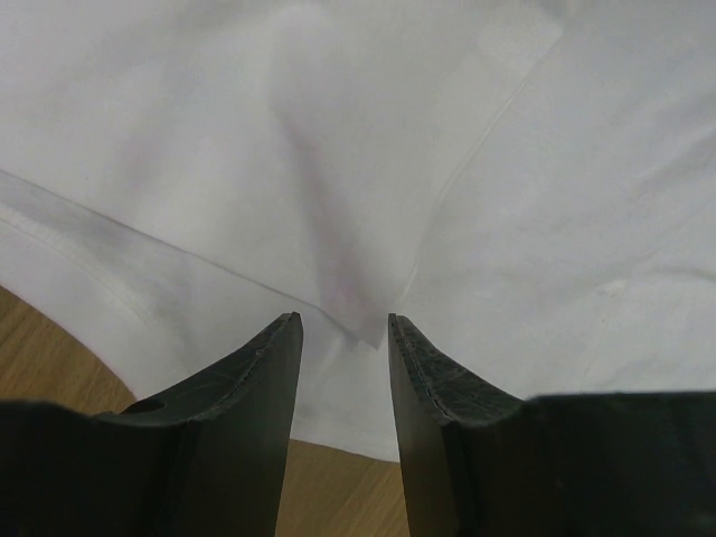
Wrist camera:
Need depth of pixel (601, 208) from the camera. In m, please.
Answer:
0.189 m.
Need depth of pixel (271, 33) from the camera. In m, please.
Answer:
0.158 m.
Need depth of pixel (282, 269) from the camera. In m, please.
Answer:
0.178 m.
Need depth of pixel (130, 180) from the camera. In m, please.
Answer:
0.164 m.
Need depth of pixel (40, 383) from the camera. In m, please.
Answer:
0.176 m.
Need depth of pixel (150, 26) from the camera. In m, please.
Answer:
0.153 m.
